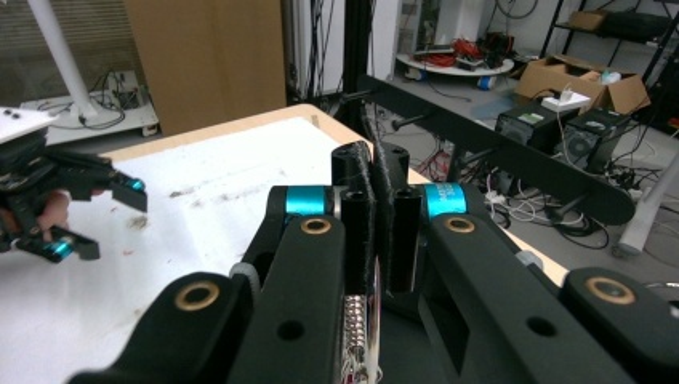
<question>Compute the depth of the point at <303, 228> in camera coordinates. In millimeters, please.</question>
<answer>Roughly 74 mm</answer>
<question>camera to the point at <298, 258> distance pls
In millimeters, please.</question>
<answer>Roughly 65 mm</answer>
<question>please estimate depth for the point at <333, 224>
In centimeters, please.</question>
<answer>Roughly 7.5 cm</answer>
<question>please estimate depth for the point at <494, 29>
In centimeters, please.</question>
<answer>Roughly 316.6 cm</answer>
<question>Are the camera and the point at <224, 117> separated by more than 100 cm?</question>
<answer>Yes</answer>
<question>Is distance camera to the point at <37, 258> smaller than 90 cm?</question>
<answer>Yes</answer>
